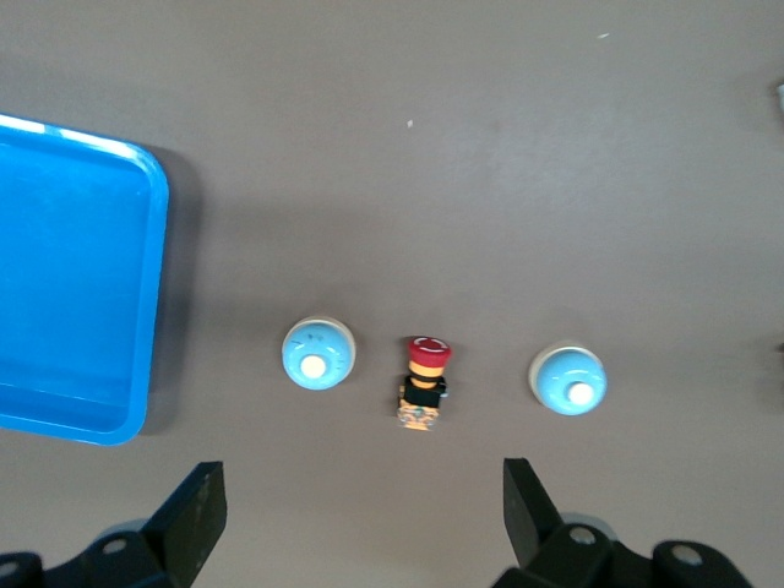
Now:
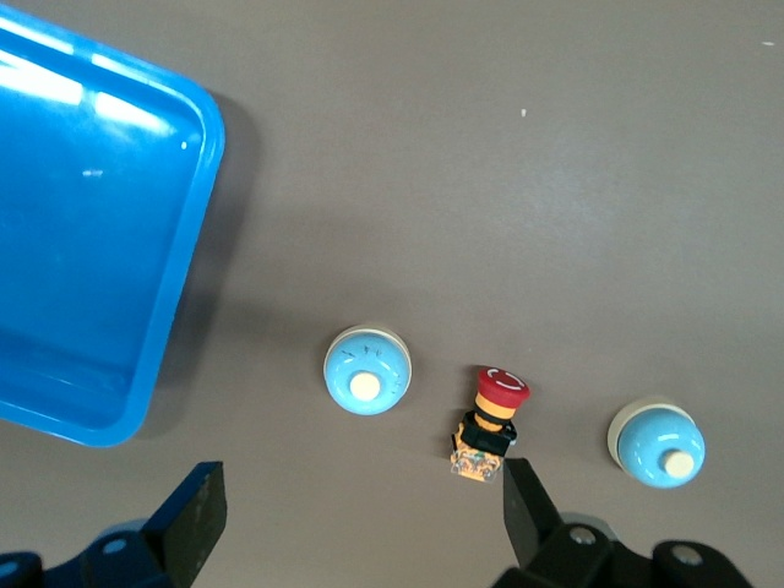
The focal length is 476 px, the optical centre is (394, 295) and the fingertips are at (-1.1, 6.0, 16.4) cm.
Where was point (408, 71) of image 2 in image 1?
[310, 105]
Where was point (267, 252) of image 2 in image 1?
[222, 269]
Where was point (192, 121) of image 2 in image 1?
[141, 175]
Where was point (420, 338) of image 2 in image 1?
[359, 321]
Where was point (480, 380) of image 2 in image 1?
[410, 348]
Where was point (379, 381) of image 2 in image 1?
[324, 361]
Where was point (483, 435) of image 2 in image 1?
[419, 393]
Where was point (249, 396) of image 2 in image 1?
[227, 388]
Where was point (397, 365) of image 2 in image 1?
[338, 346]
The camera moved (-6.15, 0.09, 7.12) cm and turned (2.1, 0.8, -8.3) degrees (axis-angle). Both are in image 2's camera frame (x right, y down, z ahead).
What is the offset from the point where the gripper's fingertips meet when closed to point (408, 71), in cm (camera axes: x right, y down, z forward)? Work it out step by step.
Same point in image 1: (310, 105)
Lens distortion: small
Without the rotation = (310, 105) rotated by (-2.1, -0.8, 8.3) degrees = (331, 114)
Disparity in x = 331 - 408 = -77 px
Pixels from centre = 331 - 394 = -63 px
Depth = (focal length × move right - pixels from centre × move ahead) / disparity = (476 × (-6.15) - (-63) × 7.12) / (-77) = (-2927.4 - (-448.56)) / (-77) = -2478.84 / (-77) = 32.2 cm
Right of the camera ≈ 0.9 cm
Down from the camera ≈ -15.3 cm
From the fingertips = (right, down, depth) - fingertips = (0.9, -15.3, 32.2) - (-1.1, 6.0, 16.4) = (2.0, -21.3, 15.8) cm
Would the fingertips close on that exact spot? no
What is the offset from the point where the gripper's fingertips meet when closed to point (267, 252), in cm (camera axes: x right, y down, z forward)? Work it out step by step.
Same point in image 1: (222, 269)
Lens distortion: small
Without the rotation = (222, 269) rotated by (-2.1, -0.8, 8.3) degrees = (219, 261)
Disparity in x = 219 - 267 = -48 px
Pixels from centre = 219 - 394 = -175 px
Depth = (focal length × move right - pixels from centre × move ahead) / disparity = (476 × (-6.15) - (-175) × 7.12) / (-48) = (-2927.4 - (-1246)) / (-48) = -1681.4 / (-48) = 35.0 cm
Right of the camera = (x - centre x) × depth / focal length = (267 - 394) × 35.0 / 476 = -9.3 cm
Down from the camera = (y - centre y) × depth / focal length = (252 - 295) × 35.0 / 476 = -3.2 cm
From the fingertips = (right, down, depth) - fingertips = (-9.3, -3.2, 35.0) - (-1.1, 6.0, 16.4) = (-8.2, -9.2, 18.6) cm
Would the fingertips close on that exact spot? no
